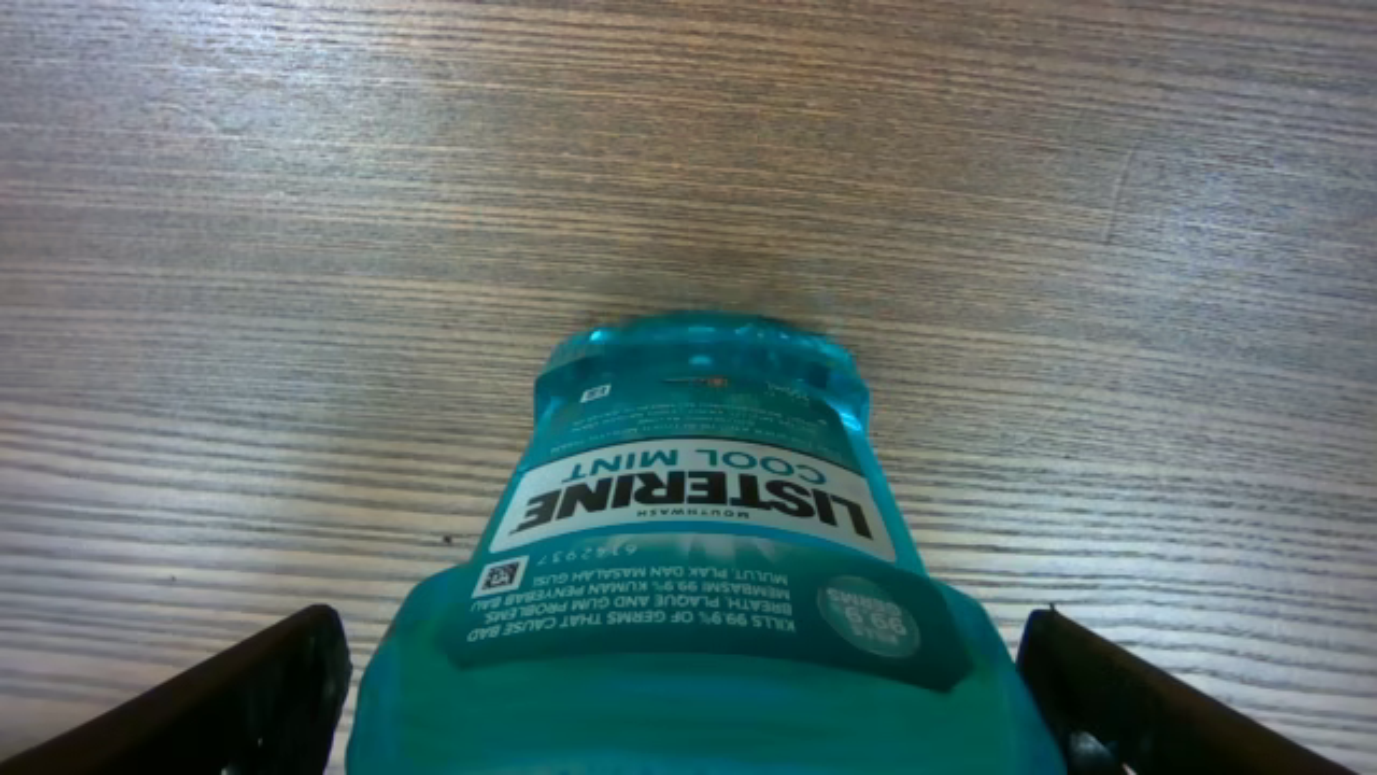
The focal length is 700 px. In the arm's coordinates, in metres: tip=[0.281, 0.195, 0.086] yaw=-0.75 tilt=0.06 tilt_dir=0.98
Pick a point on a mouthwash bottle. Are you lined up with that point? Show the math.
Mouthwash bottle: at (719, 655)
Where the gripper would land: (687, 380)
Gap right in the picture ≈ 0.003 m
Gap up in the picture ≈ 0.017 m (as if seen from straight overhead; perspective puts the point's pixel below the landing spot)
Picture right, in the arm's axes = (cos(yaw), sin(yaw)) = (cos(-0.75), sin(-0.75)) = (0.732, -0.682)
Picture up, in the arm's axes = (-sin(yaw), cos(yaw)) = (0.682, 0.732)
Move = gap right · picture right + gap up · picture up = 0.003 · (0.732, -0.682) + 0.017 · (0.682, 0.732) = (0.014, 0.010) m
Goal = tip + move = (0.281, 0.195) + (0.014, 0.010) = (0.295, 0.205) m
Length of the move = √(0.014² + 0.010²) = 0.017 m
Lined up (within 0.02 m)? 0.017 < 0.02, so yes
